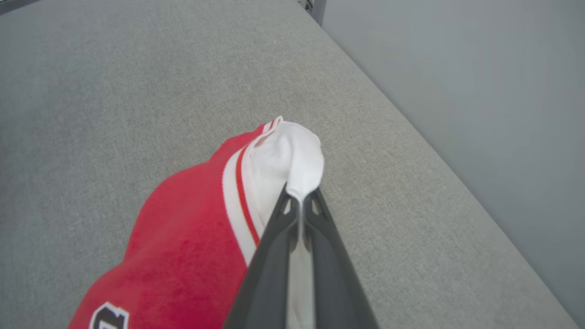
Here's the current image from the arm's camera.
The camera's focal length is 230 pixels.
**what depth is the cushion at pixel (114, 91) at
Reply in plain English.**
Measured from the camera, the cushion at pixel (114, 91) is 0.237 metres away.

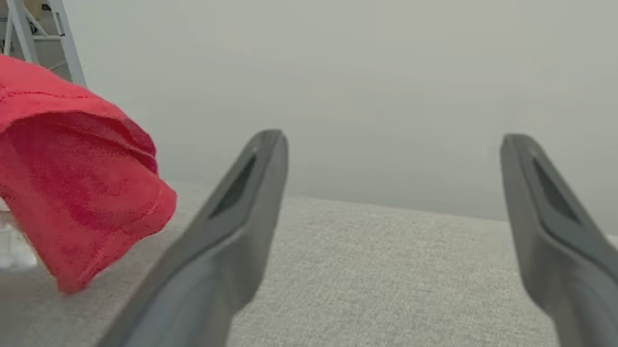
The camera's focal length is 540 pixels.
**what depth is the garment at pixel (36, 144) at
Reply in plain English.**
Measured from the camera, the garment at pixel (36, 144) is 0.310 metres away.

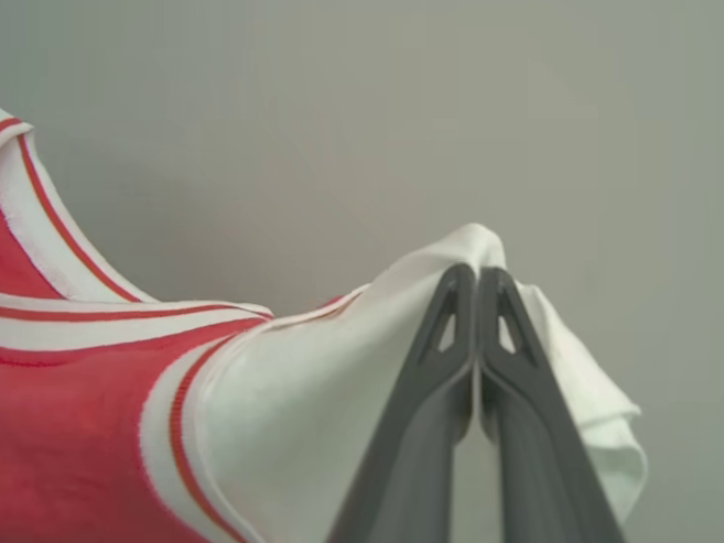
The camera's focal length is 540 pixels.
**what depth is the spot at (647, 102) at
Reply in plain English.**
Measured from the camera, the spot at (647, 102) is 0.260 metres away.

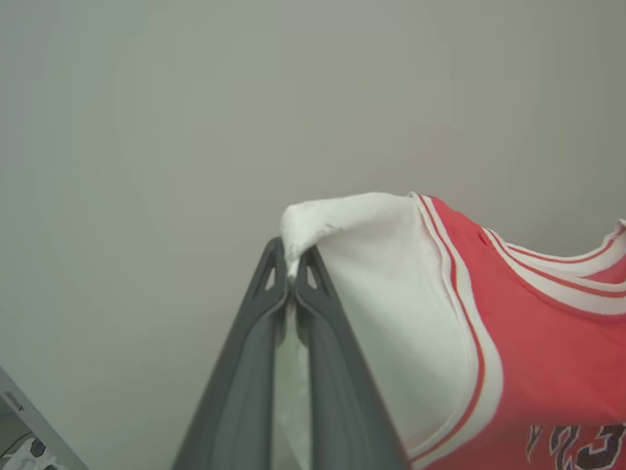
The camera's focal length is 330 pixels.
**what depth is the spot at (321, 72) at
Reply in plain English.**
Measured from the camera, the spot at (321, 72) is 0.337 metres away.

